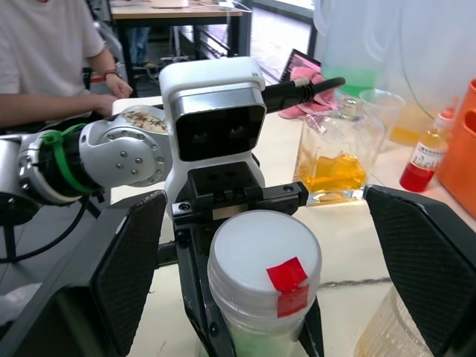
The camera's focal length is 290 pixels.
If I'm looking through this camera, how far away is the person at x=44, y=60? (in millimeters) Maybe 868 millimeters.
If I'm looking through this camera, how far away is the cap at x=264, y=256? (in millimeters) Maybe 99 millimeters.
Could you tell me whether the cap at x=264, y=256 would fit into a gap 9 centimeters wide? yes
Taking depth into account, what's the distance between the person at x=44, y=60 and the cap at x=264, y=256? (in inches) Around 41.0 inches, point to point.
